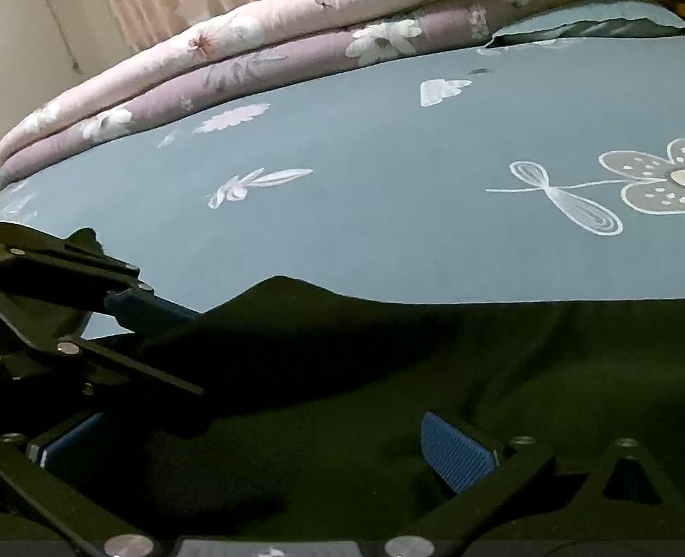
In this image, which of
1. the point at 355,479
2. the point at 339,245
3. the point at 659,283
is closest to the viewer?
the point at 355,479

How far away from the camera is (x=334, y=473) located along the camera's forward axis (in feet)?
0.477

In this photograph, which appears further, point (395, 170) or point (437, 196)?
point (395, 170)

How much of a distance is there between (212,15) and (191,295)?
2529 mm

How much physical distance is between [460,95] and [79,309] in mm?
498

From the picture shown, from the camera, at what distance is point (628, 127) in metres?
0.366

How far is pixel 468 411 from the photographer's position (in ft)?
0.509

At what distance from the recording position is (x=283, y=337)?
0.603 ft

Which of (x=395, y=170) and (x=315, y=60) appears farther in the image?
(x=315, y=60)

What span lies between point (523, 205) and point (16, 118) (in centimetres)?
253.2

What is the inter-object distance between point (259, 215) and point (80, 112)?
1.125 m

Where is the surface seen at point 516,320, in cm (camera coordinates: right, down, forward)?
(7.0, 1.6, 18.2)

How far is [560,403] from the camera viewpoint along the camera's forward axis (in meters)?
0.145

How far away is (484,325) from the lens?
0.606 feet

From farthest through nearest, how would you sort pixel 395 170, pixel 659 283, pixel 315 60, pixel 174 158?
pixel 315 60 → pixel 174 158 → pixel 395 170 → pixel 659 283

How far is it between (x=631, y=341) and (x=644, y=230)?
0.416 ft

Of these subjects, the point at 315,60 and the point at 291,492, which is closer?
the point at 291,492

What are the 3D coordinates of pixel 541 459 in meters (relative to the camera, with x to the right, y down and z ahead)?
(0.040, 0.034, 0.082)

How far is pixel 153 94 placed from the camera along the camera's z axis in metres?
1.080

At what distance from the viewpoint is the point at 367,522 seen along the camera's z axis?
12.7cm

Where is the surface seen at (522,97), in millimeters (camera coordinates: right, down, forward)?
(212, -206, 491)

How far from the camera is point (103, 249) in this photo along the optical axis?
45.1 centimetres

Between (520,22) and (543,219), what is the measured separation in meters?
0.723
